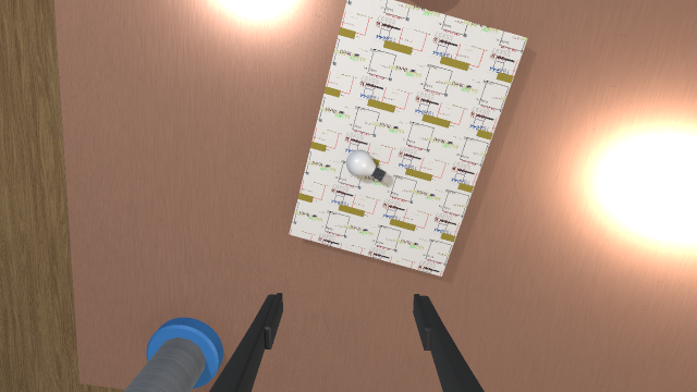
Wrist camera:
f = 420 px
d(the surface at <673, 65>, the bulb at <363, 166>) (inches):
13
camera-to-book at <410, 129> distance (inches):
16
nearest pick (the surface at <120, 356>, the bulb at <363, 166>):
bulb at <363, 166>
